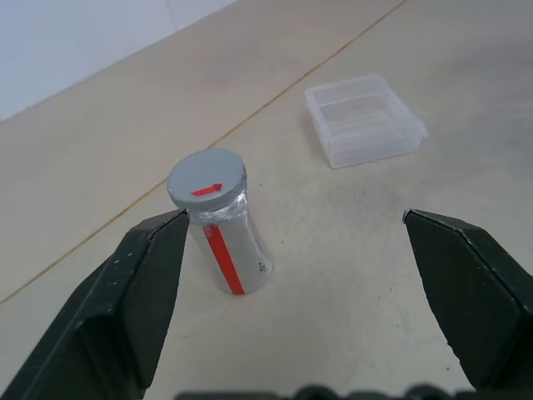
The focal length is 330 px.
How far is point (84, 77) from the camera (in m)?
0.578
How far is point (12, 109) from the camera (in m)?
0.521
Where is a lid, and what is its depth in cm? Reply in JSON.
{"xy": [206, 181], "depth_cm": 19.0}
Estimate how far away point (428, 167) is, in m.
0.307
